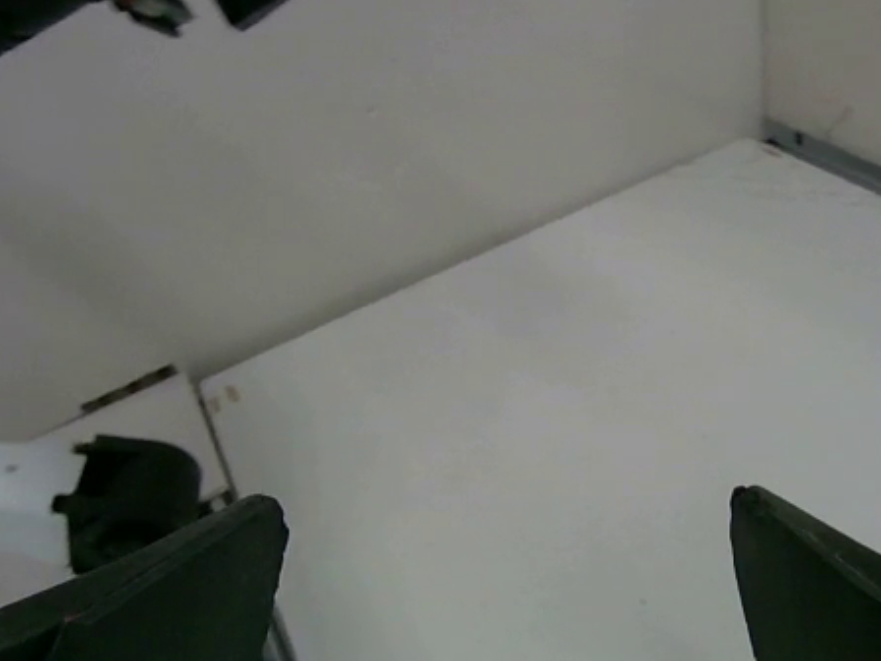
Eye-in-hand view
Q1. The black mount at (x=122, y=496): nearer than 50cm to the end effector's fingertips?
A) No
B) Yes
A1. B

